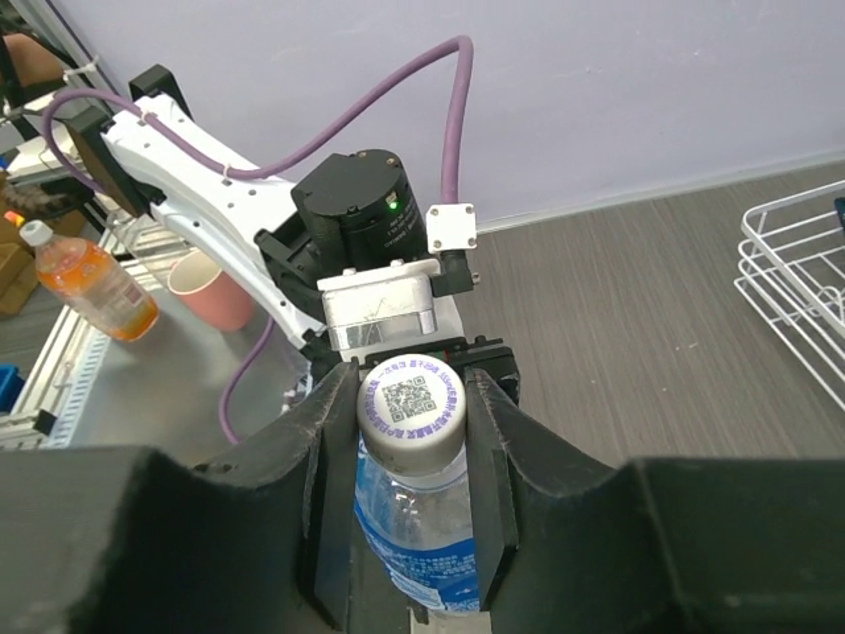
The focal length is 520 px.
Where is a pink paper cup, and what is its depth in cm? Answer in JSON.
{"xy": [203, 287], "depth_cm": 65.7}
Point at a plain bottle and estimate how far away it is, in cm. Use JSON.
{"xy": [89, 280], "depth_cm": 68.7}
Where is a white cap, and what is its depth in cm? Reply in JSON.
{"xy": [412, 399], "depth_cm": 13.0}
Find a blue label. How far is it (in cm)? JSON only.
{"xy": [439, 577], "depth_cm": 17.2}
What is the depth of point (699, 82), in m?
0.665
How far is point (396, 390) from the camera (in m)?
0.132
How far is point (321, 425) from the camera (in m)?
0.095
